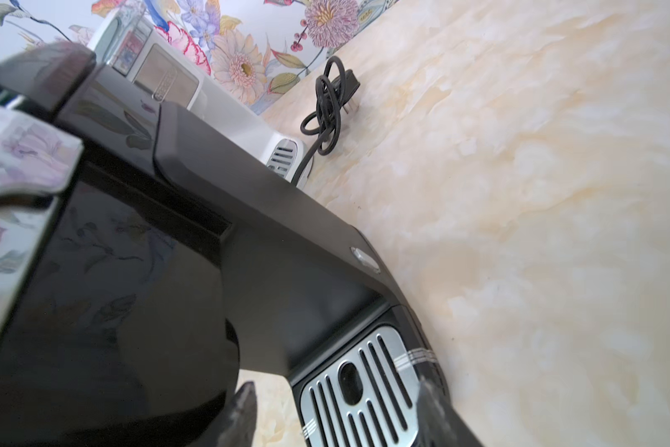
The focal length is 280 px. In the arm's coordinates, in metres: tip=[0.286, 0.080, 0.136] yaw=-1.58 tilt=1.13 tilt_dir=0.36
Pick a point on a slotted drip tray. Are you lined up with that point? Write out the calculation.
Slotted drip tray: at (361, 417)
Going straight down, the gripper lands at: (458, 411)
Gap right in the picture ≈ -0.057 m
Gap up in the picture ≈ -0.004 m
Picture right, in the arm's axes = (cos(yaw), sin(yaw)) = (cos(-1.58), sin(-1.58)) = (-0.009, -1.000)
Picture up, in the arm's axes = (-sin(yaw), cos(yaw)) = (1.000, -0.009)
Move = gap right × picture right + gap up × picture up = -0.057 × (-0.009, -1.000) + (-0.004) × (1.000, -0.009) = (-0.003, 0.057) m
Target = tip + move = (0.286, 0.080) + (-0.003, 0.057) = (0.283, 0.137) m
Distance to move = √((-0.003)² + 0.057²) = 0.057 m
Lined up (within 0.02 m)? 0.057 ≥ 0.02, so no
